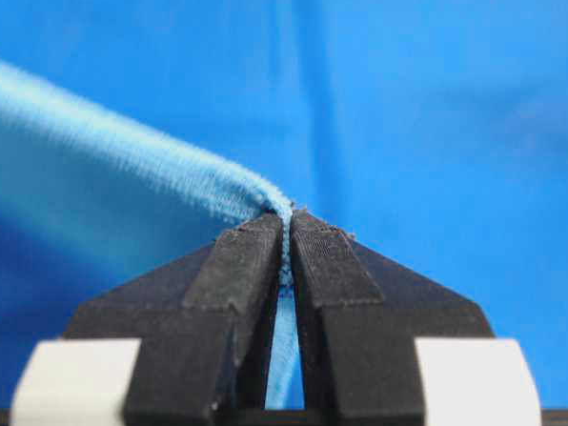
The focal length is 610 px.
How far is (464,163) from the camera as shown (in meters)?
0.34

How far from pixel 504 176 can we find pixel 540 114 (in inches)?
1.96

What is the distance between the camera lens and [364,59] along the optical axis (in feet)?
1.20

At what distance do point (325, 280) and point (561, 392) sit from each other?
236mm

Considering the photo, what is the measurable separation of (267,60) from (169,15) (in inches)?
2.68

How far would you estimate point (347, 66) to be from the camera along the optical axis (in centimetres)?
36.2

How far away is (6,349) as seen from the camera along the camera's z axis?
0.914 feet

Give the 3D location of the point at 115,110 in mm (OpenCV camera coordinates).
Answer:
(-93, -57, 336)

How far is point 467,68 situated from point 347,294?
31.1 centimetres

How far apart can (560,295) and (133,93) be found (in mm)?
252

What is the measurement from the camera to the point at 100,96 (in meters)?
0.34

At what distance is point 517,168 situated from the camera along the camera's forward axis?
1.111 ft

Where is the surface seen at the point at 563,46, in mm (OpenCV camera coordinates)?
(174, -104, 374)

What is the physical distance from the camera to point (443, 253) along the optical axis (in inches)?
12.43

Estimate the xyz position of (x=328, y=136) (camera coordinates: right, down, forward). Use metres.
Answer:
(0.025, -0.043, 0.339)

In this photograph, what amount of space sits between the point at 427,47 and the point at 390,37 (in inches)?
0.92

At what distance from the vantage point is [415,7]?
1.254ft

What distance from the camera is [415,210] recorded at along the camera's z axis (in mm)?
326
